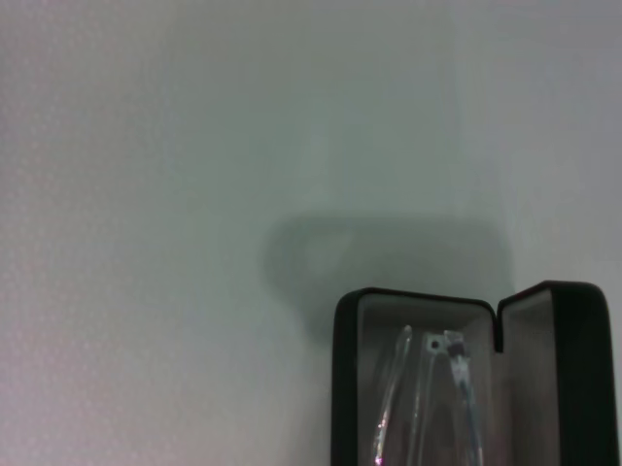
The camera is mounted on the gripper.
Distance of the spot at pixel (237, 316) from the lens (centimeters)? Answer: 21.0 cm
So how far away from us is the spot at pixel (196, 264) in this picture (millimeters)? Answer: 209 mm
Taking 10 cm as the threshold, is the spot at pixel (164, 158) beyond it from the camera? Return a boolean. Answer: True
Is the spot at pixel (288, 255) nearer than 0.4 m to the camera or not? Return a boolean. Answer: True
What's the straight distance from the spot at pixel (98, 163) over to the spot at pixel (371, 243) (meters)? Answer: 0.103 m
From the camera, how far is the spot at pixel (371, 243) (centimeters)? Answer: 22.7 cm
